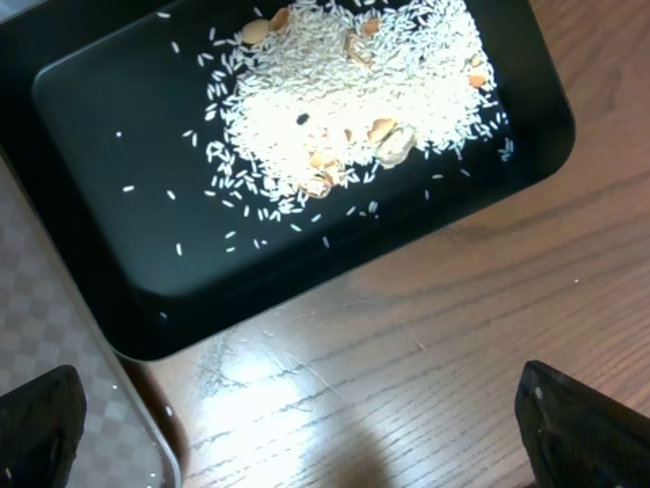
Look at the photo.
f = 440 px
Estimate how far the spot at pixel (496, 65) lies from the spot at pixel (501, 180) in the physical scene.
I get 7cm.

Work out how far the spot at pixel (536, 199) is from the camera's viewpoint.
28cm from the camera.

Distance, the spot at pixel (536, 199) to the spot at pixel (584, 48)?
roughly 9cm

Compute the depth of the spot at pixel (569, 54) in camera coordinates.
The depth is 27cm.

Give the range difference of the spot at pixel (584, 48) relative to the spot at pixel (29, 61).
5cm farther.

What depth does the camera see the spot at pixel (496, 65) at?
Estimated at 26cm.

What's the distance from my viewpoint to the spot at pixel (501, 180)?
27cm.

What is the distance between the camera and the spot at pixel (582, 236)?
That's 29cm.

